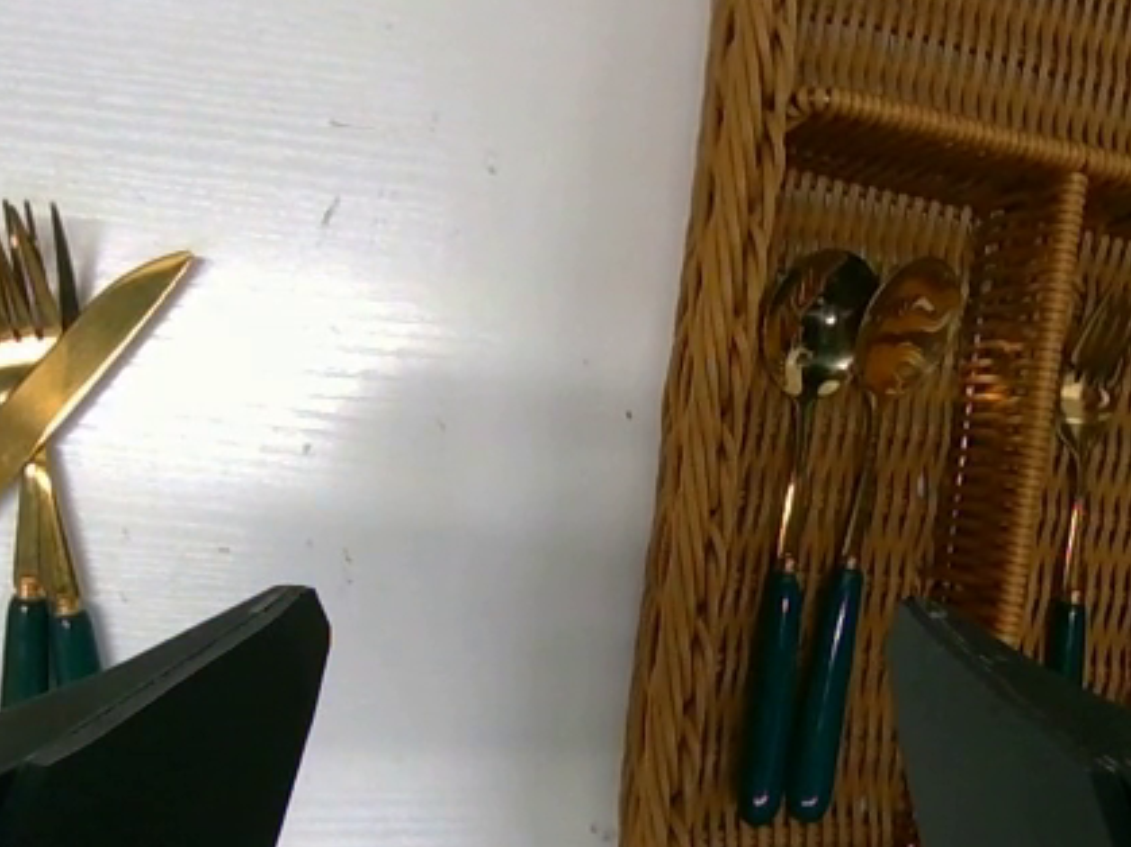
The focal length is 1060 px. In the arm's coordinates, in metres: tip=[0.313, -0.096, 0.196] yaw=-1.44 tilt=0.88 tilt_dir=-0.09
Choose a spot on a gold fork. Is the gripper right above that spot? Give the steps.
Gold fork: pixel (22, 381)
Going straight down, the gripper lands at: (469, 531)
Error right in the picture ~ -0.122 m
Error up in the picture ~ 0.043 m
Picture right, in the arm's axes = (cos(yaw), sin(yaw)) = (cos(-1.44), sin(-1.44)) = (0.130, -0.991)
Picture up, in the arm's axes = (-sin(yaw), cos(yaw)) = (0.991, 0.130)
Move = error right * picture right + error up * picture up = -0.122 * (0.130, -0.991) + 0.043 * (0.991, 0.130) = (0.027, 0.126) m
Target = tip + move = (0.313, -0.096) + (0.027, 0.126) = (0.340, 0.030) m
Distance to move = sqrt(0.027**2 + 0.126**2) = 0.129 m
Lined up (within 0.02 m)? 0.129 >= 0.02, so no
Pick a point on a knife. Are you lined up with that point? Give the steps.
Knife: pixel (6, 443)
Going straight down, the gripper lands at: (469, 531)
Error right in the picture ~ -0.128 m
Error up in the picture ~ 0.026 m
Picture right, in the arm's axes = (cos(yaw), sin(yaw)) = (cos(-1.44), sin(-1.44)) = (0.130, -0.991)
Picture up, in the arm's axes = (-sin(yaw), cos(yaw)) = (0.991, 0.130)
Move = error right * picture right + error up * picture up = -0.128 * (0.130, -0.991) + 0.026 * (0.991, 0.130) = (0.009, 0.130) m
Target = tip + move = (0.313, -0.096) + (0.009, 0.130) = (0.322, 0.034) m
Distance to move = sqrt(0.009**2 + 0.130**2) = 0.130 m
Lined up (within 0.02 m)? 0.130 >= 0.02, so no
